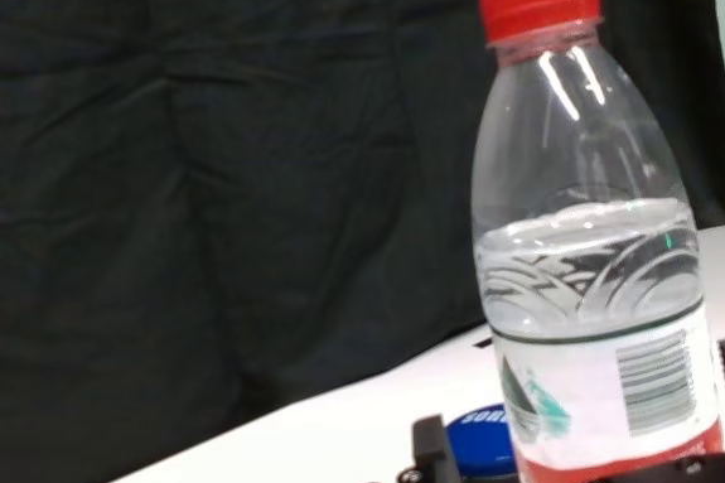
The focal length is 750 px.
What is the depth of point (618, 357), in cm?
20.3
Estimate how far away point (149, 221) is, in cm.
50.9
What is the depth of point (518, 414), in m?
0.225
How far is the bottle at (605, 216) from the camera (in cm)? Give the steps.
True span ≈ 6.1 cm
Edge pixels: (473, 245), (687, 199)
Span in pixels = sqrt((687 - 473)^2 + (245 - 199)^2) = 219 px
Distance = focal length * true span / span in pixels = 750 * 6.1 / 219 = 20.9 cm
